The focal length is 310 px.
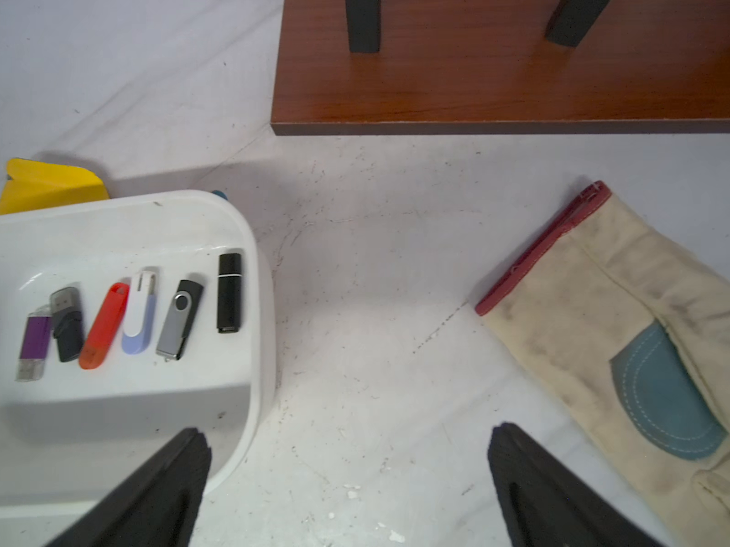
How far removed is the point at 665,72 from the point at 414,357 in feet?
0.90

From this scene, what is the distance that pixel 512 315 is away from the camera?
0.710 feet

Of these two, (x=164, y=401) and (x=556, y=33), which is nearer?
(x=164, y=401)

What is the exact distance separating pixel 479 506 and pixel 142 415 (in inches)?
9.67

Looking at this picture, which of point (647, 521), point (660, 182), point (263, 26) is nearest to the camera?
point (647, 521)

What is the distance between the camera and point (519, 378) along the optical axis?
0.22 meters

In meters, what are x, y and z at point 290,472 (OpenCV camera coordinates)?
(-0.052, 0.129, 0.213)

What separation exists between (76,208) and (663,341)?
0.40m

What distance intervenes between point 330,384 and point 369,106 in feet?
0.68

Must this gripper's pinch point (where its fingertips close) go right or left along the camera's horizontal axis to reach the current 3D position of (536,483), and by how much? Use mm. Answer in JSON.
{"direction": "right", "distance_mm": 47}

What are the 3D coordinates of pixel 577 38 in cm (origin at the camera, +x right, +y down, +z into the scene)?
(16.2, -16.8, 24.4)

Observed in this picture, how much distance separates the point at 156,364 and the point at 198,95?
0.23 meters

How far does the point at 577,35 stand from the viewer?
0.24 metres

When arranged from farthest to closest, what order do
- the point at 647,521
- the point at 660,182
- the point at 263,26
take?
the point at 263,26 → the point at 660,182 → the point at 647,521

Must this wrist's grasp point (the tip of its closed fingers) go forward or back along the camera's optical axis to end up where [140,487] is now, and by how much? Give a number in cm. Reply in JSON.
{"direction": "back", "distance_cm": 2.9}

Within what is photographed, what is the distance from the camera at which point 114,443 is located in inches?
8.62

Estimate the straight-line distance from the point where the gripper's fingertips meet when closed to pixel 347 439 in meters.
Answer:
0.13

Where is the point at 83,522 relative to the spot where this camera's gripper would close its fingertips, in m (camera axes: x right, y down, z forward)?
(-0.050, -0.003, -0.038)

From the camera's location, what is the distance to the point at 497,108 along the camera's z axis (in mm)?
245

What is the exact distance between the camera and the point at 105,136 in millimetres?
277

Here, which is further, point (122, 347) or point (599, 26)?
point (599, 26)

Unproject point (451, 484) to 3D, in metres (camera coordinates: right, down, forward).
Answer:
(0.056, 0.130, 0.208)

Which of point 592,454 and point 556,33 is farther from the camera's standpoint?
point 556,33

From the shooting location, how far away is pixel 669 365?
0.21 meters

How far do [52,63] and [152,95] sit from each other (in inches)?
5.15

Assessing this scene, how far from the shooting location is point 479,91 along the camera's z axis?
0.815ft

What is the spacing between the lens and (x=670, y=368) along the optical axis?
0.693ft
